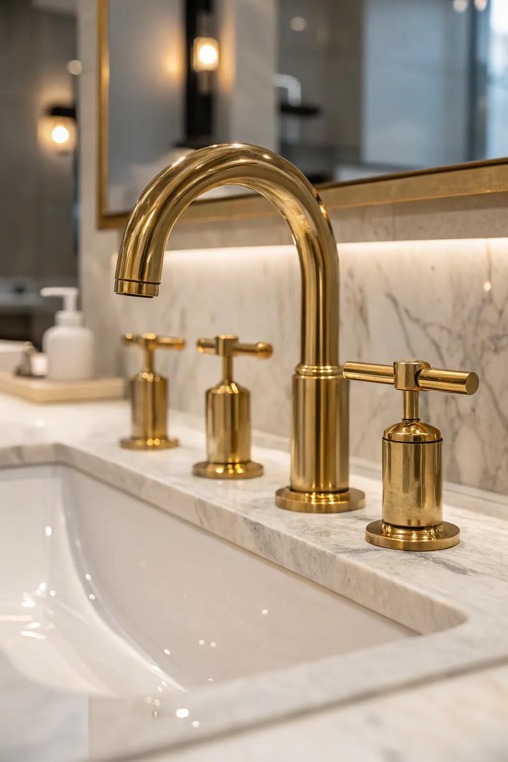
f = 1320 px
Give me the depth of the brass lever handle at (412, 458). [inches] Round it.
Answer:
30
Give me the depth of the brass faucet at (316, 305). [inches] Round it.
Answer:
33
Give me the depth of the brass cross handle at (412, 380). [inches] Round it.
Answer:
30
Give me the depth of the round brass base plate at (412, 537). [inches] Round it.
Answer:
30
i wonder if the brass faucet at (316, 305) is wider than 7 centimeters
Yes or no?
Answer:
Yes.
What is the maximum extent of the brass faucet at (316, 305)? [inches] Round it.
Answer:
10
